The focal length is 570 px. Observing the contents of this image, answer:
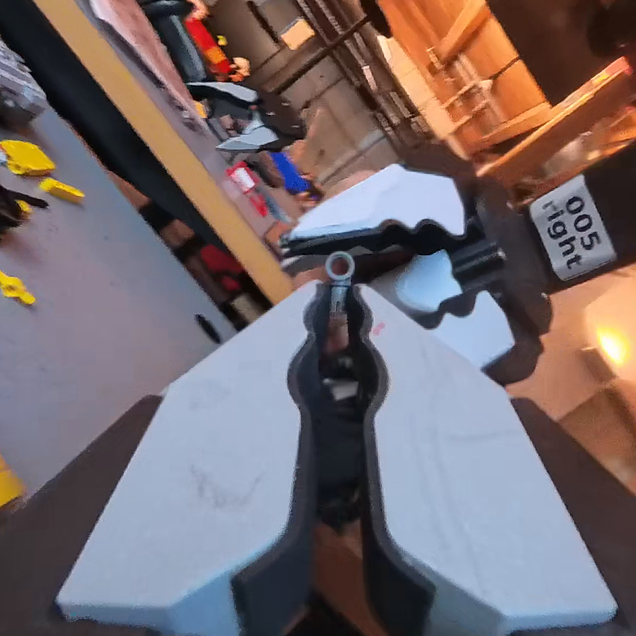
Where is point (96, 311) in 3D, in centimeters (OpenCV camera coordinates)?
(-13.8, -0.3, 36.5)

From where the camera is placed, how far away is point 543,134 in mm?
3760

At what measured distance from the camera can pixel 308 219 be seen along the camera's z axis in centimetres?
15.6

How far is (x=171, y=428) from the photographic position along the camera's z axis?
89 mm

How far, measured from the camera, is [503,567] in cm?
6.6

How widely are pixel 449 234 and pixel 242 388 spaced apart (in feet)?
0.434

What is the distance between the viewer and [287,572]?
7.1cm

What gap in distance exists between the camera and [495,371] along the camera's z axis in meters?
0.197

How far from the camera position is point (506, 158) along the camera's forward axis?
383.0cm

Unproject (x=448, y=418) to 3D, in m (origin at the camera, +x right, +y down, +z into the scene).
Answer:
(0.021, 0.016, 0.089)

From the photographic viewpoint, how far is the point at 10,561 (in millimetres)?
69

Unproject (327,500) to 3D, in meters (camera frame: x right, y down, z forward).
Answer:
(0.006, 0.100, 0.310)

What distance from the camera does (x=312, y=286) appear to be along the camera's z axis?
12.7cm
